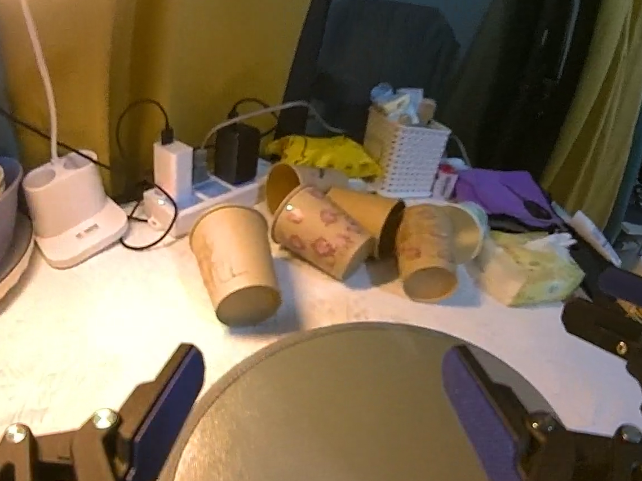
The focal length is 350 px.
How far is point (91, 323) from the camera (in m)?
0.23
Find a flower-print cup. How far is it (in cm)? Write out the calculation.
Position in the image: (323, 233)
Edge pixels: (302, 260), (343, 209)
Size in the image = √((343 − 302)² + (260 − 209)²) = 65 px
Physical size ≈ 6.2 cm
Distance from the camera = focal length × physical size ÷ size in the image = 350 × 6.2 ÷ 65 = 33.4 cm
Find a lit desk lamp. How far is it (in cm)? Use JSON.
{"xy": [69, 216], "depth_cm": 28.8}
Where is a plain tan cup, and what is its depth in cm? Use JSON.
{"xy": [235, 264], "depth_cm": 24.8}
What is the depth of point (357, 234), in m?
0.31
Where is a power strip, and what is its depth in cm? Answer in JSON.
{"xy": [204, 188], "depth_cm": 38.1}
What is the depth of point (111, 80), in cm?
27.0
